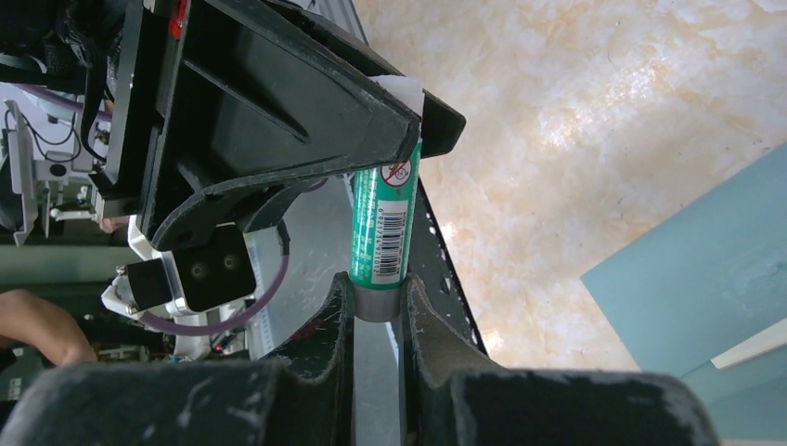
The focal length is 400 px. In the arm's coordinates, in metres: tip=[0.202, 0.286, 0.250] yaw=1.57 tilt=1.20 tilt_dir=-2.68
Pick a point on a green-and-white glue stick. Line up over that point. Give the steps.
Green-and-white glue stick: pixel (386, 185)
Where the gripper would land: (619, 276)
Error right in the image ≈ 0.028 m, after correcting for the viewing angle (in raw pixels, the point is left of the landing spot)
Error up in the image ≈ 0.028 m
Image right, in the arm's axes = (cos(yaw), sin(yaw)) = (cos(1.57), sin(1.57)) = (0.001, 1.000)
Image up, in the arm's axes = (-sin(yaw), cos(yaw)) = (-1.000, 0.001)
Move = error right × image right + error up × image up = 0.028 × (0.001, 1.000) + 0.028 × (-1.000, 0.001) = (-0.028, 0.028) m
Goal = tip + move = (0.202, 0.286) + (-0.028, 0.028) = (0.174, 0.314) m
Length of the move = √((-0.028)² + 0.028²) = 0.040 m
Lined up to begin with (within 0.02 m)? 0.040 ≥ 0.02, so no
